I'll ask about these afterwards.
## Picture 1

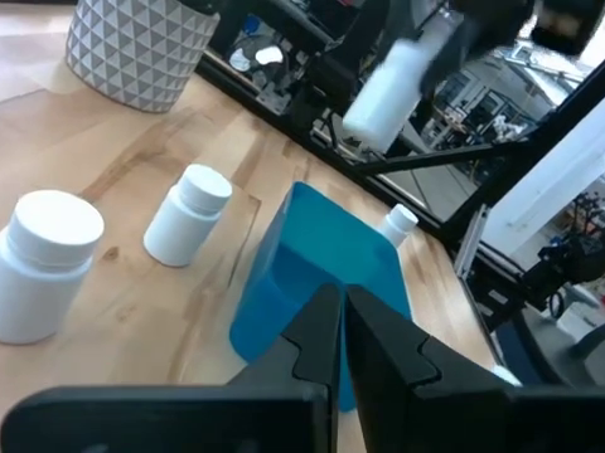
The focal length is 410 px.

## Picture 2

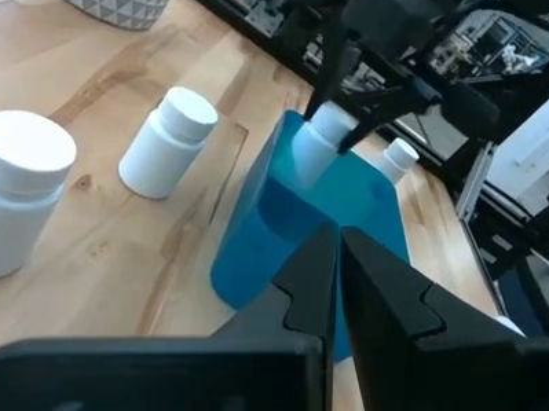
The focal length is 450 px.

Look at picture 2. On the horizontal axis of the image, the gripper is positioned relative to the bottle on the right.
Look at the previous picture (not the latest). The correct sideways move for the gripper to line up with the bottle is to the left.
